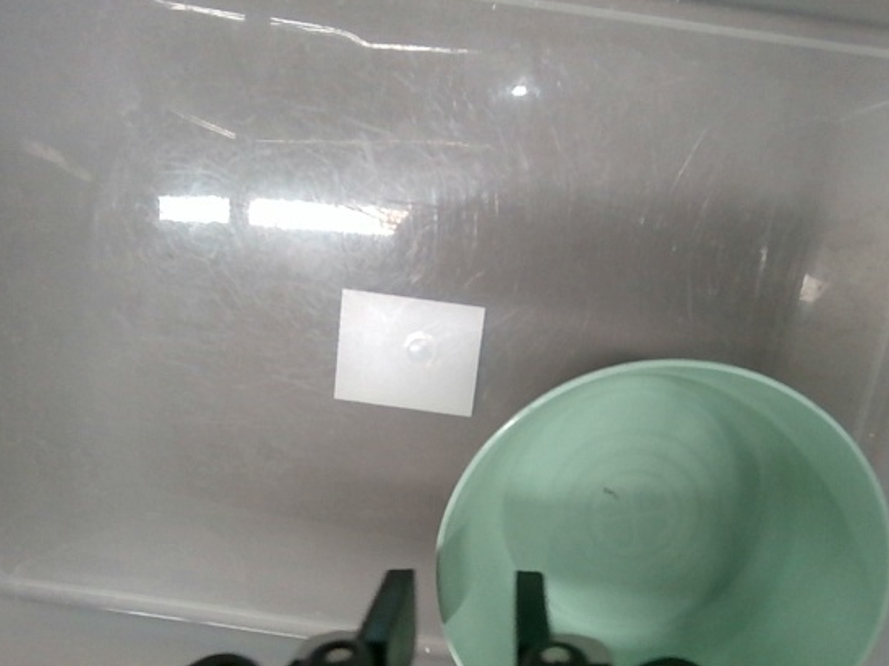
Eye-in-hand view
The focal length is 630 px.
Relative to my gripper, is the white square label on the left or the right? Tell me briefly.
Answer:
Left, judging by the image.
Can you tell how far the white square label is from the camera? Tell me briefly.
Answer:
The white square label sits about 20.0 cm away.
How far is the white square label from the tool's pointing line, up or down, in the wrist camera image? Tell me briefly.
Answer:
Estimate: 7.3 cm up.
